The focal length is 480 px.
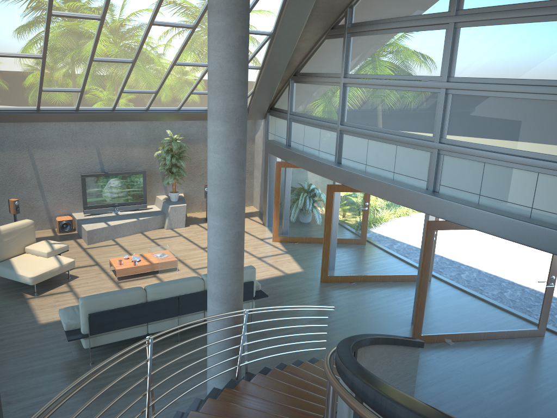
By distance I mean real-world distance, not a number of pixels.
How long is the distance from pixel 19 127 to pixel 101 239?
125 inches

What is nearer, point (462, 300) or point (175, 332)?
point (175, 332)

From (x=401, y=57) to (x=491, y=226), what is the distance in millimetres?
3131

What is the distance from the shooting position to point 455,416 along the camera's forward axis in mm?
5853

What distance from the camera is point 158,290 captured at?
22.6ft

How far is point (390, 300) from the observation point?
29.0ft

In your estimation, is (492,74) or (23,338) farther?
(23,338)

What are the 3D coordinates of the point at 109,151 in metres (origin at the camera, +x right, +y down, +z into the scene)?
(-4.28, -1.47, 12.23)

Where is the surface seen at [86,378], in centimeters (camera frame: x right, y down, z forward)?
(-249, 220, 627)

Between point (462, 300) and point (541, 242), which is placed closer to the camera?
point (541, 242)

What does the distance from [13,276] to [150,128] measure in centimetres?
545

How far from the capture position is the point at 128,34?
8.13 m

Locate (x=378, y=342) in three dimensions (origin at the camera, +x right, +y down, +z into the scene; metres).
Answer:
(0.97, 1.28, 4.66)

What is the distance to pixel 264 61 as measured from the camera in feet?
33.0

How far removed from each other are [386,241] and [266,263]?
2.60m

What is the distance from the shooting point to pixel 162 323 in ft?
23.2

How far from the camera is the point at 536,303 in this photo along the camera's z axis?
300 inches

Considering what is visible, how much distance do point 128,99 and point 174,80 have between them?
1.22 metres

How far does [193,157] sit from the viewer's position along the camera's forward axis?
1344cm

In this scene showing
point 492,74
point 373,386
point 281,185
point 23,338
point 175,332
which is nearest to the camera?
point 373,386

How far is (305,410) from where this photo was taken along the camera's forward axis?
4488 millimetres

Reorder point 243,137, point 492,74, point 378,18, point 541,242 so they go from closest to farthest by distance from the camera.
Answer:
point 243,137 → point 541,242 → point 492,74 → point 378,18

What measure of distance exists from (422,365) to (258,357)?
234 cm
